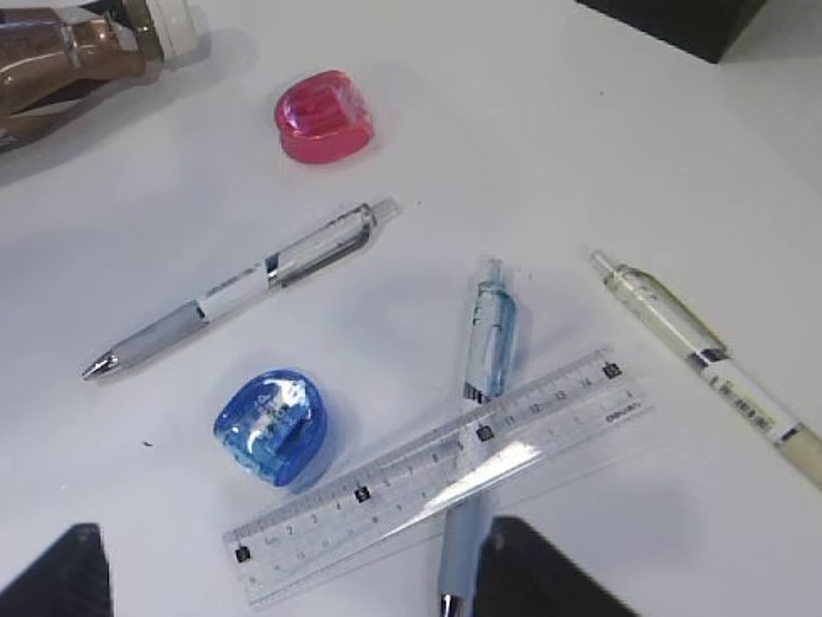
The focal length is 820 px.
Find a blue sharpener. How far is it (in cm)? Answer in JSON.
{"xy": [272, 426], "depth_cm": 30.6}
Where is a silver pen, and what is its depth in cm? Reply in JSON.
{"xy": [240, 289], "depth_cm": 34.2}
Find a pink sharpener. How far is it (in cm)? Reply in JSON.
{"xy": [326, 118], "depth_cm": 36.2}
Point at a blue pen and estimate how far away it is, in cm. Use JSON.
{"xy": [489, 349], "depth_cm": 31.5}
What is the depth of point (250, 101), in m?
0.392
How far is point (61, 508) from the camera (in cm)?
32.5
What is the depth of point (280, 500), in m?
0.311
